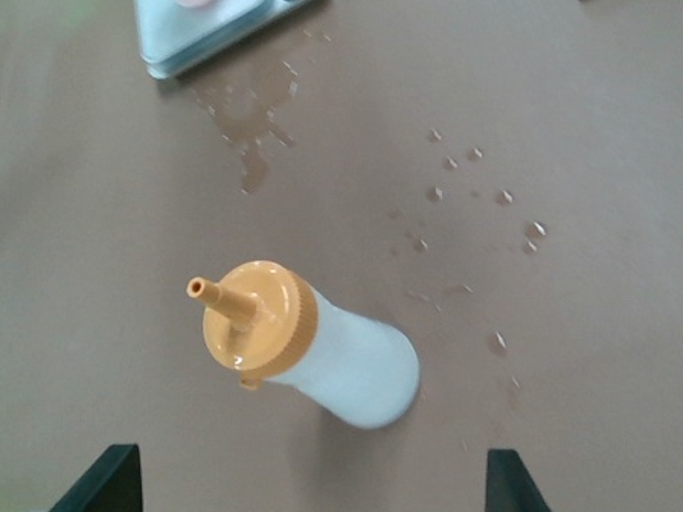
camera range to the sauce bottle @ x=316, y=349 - 281mm
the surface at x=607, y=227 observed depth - 379mm
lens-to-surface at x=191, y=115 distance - 579mm
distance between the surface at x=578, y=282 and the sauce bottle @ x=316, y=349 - 191mm
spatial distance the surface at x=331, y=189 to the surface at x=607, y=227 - 210mm
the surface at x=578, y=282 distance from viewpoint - 375mm
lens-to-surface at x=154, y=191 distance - 563mm
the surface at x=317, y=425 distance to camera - 414mm
